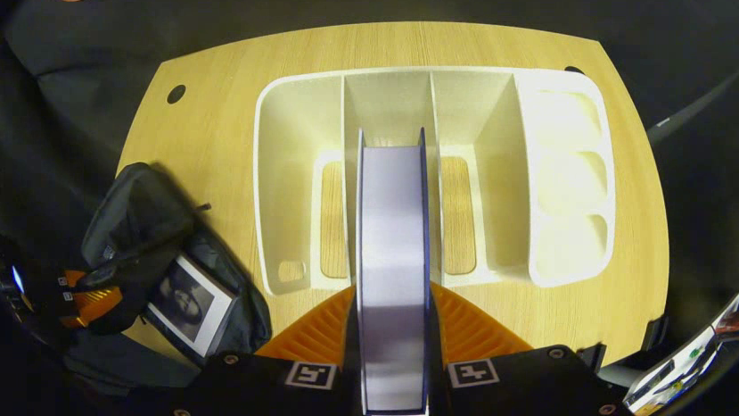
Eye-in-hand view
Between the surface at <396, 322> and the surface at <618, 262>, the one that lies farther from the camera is the surface at <618, 262>.
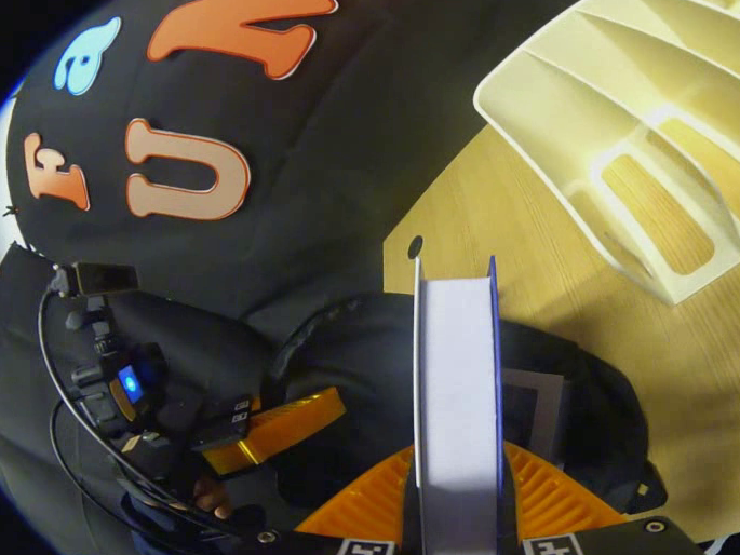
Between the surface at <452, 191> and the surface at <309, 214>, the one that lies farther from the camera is the surface at <309, 214>.
